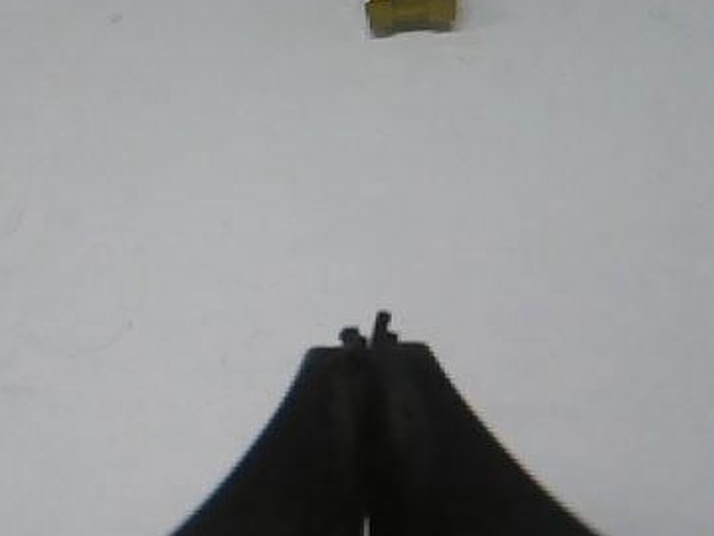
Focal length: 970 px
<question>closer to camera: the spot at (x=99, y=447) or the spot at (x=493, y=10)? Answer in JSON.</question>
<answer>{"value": "spot at (x=99, y=447)"}</answer>
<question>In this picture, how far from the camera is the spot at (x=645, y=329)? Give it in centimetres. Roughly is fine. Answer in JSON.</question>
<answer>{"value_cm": 34}</answer>
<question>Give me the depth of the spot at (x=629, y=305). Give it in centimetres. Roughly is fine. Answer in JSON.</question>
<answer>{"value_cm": 34}</answer>
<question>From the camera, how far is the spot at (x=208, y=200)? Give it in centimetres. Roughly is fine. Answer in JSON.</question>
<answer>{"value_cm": 35}</answer>
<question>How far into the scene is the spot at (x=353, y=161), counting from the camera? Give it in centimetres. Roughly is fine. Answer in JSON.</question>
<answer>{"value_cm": 36}</answer>
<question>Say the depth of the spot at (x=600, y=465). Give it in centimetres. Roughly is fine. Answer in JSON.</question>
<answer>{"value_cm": 32}</answer>
